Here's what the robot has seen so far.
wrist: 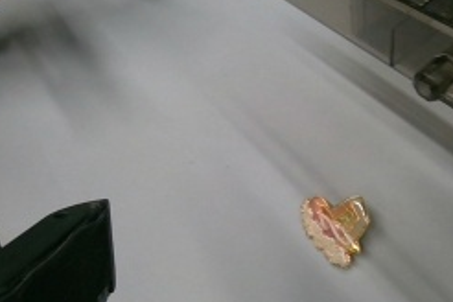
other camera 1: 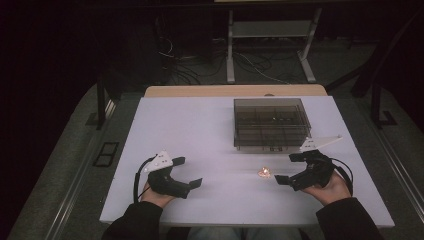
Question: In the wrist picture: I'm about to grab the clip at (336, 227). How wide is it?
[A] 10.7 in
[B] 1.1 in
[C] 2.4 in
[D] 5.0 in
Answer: B

